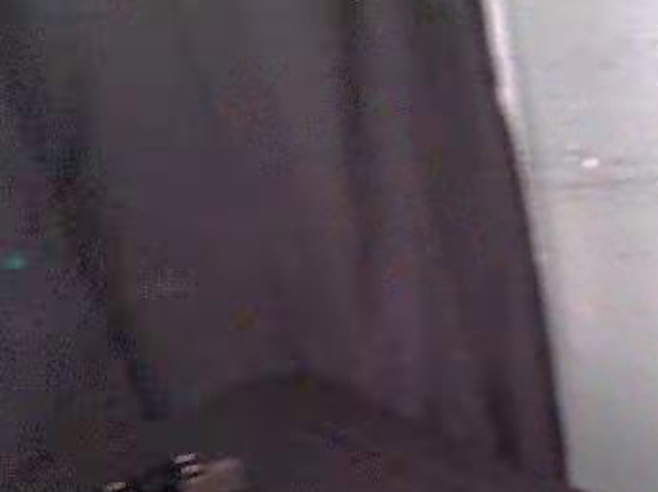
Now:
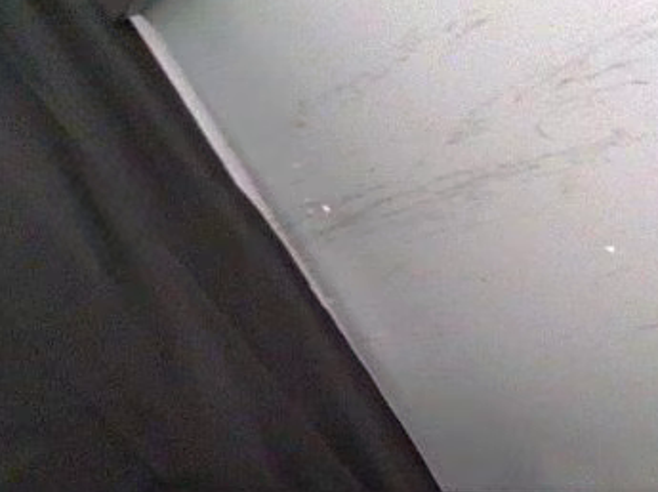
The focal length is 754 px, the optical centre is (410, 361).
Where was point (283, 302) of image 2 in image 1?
[500, 240]
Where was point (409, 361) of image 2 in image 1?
[600, 348]
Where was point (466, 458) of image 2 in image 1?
[612, 465]
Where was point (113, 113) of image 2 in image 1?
out of view
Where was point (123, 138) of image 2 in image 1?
[412, 11]
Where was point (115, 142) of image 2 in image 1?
[403, 12]
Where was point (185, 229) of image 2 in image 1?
[434, 129]
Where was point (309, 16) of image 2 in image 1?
out of view
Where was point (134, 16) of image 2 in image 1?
out of view
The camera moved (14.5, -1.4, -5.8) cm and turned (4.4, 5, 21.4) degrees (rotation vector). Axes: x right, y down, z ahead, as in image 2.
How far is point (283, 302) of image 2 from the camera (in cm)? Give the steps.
Same point in image 1: (500, 240)
Lens distortion: small
Corrected for the turn = (500, 240) rotated by (-4.4, -5, -21.4) degrees = (396, 286)
Shift in x = 396 - 283 = 113 px
Pixels from centre = 396 - 410 = -14 px
Depth = (focal length × move right - pixels from centre × move ahead) / shift = (754 × 14.5 - (-14) × (-5.8)) / 113 = (10933 - 81.2) / 113 = 10851.8 / 113 = 96.0 cm
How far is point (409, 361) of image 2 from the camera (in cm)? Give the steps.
Same point in image 1: (600, 348)
Lens distortion: small
Corrected for the turn = (600, 348) rotated by (-4.4, -5, -21.4) degrees = (526, 349)
Shift in x = 526 - 409 = 117 px
Pixels from centre = 526 - 410 = 116 px
Depth = (focal length × move right - pixels from centre × move ahead) / shift = (754 × 14.5 - 116 × (-5.8)) / 117 = (10933 - (-672.8)) / 117 = 11605.8 / 117 = 99.2 cm
